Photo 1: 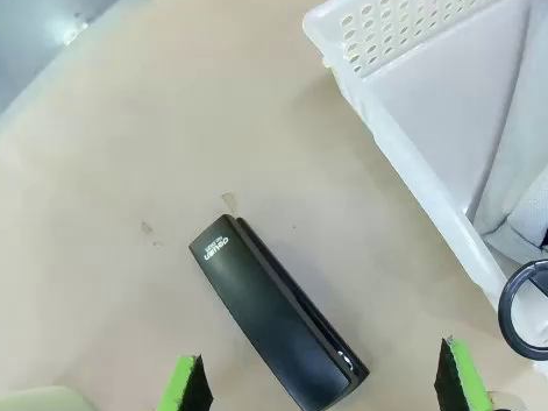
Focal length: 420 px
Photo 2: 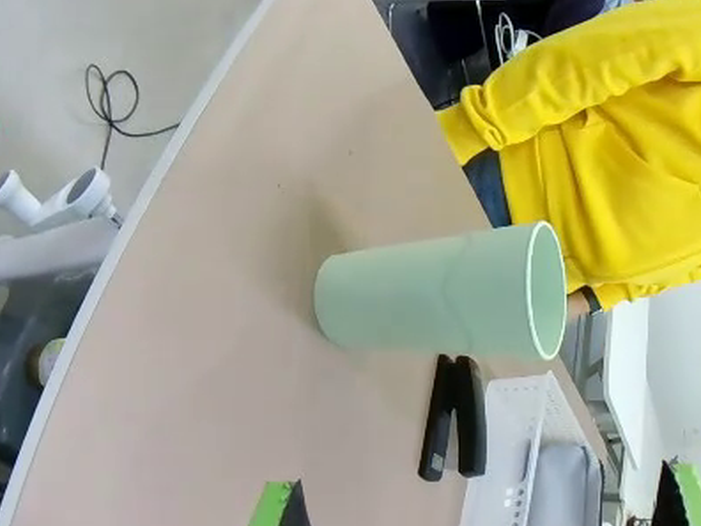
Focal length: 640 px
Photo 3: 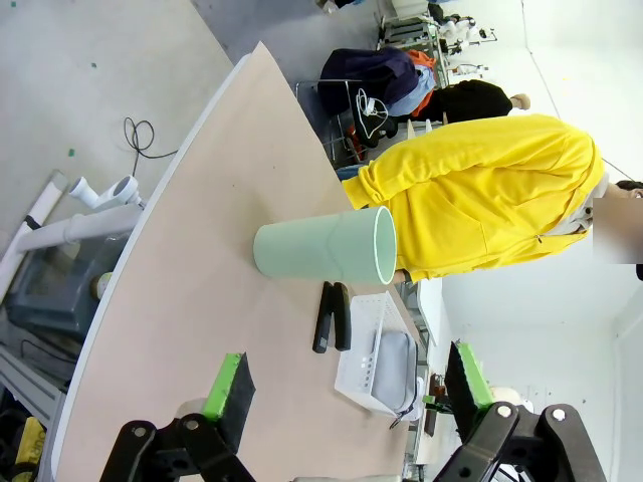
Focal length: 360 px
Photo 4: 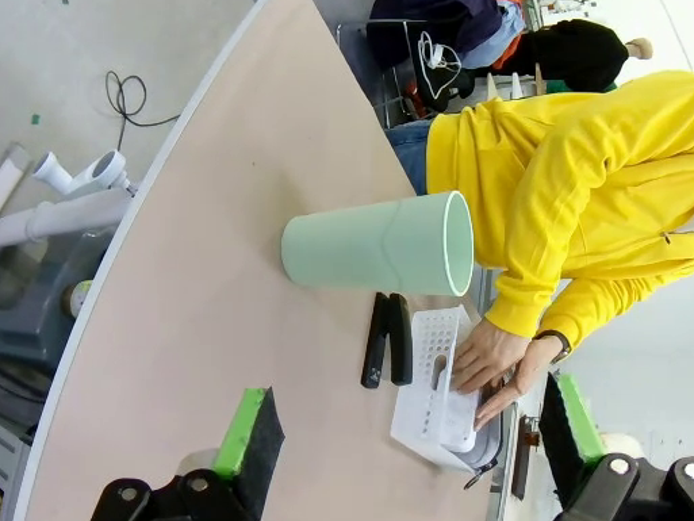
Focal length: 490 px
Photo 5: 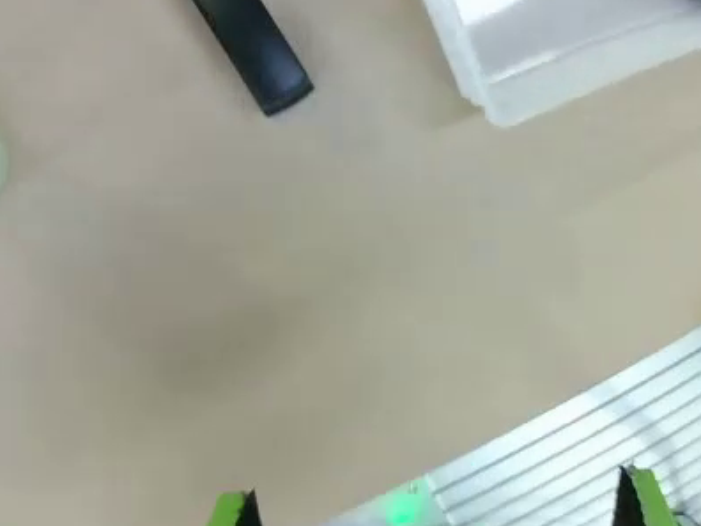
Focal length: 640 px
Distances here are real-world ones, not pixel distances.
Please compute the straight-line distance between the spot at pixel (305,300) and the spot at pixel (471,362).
approximately 5.0 inches
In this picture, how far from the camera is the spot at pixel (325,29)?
approximately 14.3 inches
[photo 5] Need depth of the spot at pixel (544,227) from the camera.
approximately 16.4 inches
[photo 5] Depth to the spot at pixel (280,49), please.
approximately 12.5 inches
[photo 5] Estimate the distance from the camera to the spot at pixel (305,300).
approximately 16.1 inches
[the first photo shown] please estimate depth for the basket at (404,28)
approximately 9.1 inches
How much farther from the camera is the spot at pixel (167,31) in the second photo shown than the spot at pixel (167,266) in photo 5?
41.6 inches
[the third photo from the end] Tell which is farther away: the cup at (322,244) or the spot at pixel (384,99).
the spot at pixel (384,99)
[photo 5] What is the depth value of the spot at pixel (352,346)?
approximately 16.6 inches
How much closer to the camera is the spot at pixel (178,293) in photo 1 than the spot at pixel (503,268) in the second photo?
4.1 inches
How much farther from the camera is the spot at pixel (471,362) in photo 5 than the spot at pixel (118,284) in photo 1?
6.6 inches
